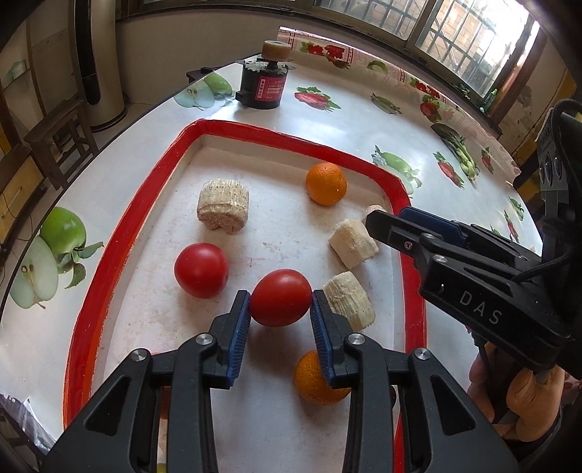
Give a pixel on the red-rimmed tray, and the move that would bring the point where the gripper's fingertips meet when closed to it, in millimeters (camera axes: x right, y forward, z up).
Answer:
[120,233], offset (-96, -20, 38)

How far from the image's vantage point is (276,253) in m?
0.156

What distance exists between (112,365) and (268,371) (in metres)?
0.099

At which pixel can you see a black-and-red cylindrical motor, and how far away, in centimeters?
(263,82), 22.1 centimeters

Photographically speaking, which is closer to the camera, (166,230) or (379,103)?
(166,230)

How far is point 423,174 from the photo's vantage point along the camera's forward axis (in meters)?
0.268

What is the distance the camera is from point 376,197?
0.209 metres

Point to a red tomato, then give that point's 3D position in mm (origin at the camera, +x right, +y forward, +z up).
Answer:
(281, 297), at (1, 104, -28)

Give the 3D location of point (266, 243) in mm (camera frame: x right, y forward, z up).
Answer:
(-9, 158, -4)

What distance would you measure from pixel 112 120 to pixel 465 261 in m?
2.055

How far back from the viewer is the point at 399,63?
0.784 meters

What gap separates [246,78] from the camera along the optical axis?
0.223m

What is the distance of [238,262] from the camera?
0.147 metres

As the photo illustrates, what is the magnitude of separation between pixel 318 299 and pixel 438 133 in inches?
21.19

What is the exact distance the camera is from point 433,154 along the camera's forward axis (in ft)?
1.045

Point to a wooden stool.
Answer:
(50, 128)

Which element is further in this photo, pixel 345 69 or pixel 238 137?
pixel 345 69

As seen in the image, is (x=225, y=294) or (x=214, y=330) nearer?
(x=214, y=330)

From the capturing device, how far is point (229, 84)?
255 mm

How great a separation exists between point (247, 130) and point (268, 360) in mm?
180

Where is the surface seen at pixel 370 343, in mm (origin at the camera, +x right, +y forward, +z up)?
(33, 71, -38)
